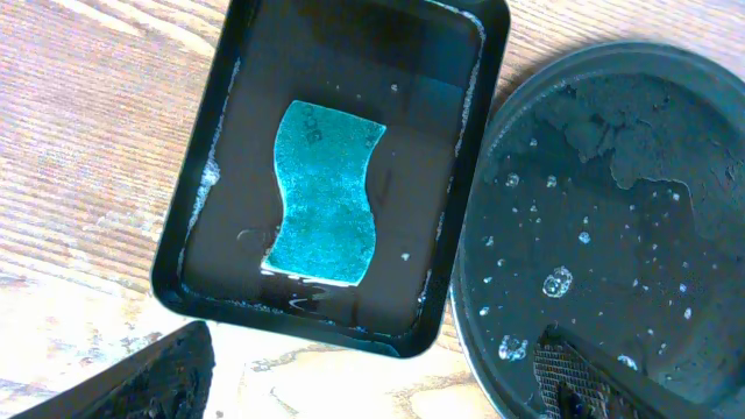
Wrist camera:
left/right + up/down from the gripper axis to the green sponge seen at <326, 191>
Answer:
3.5 cm left; 3.5 cm down.
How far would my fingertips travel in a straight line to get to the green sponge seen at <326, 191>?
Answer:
18.7 cm.
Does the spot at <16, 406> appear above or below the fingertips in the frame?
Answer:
Below.
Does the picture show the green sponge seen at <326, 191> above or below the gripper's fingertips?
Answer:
Above.
